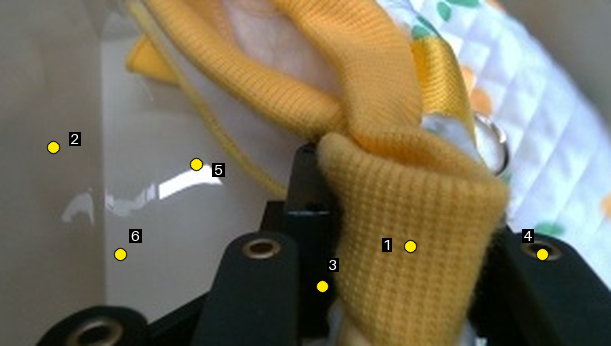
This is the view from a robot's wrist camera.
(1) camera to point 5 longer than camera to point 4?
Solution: yep
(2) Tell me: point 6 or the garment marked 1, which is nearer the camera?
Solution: Closer: the garment marked 1
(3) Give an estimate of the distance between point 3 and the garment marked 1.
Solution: Roughly 0.8 inches.
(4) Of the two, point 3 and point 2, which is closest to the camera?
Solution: It looks like point 3 is nearer.
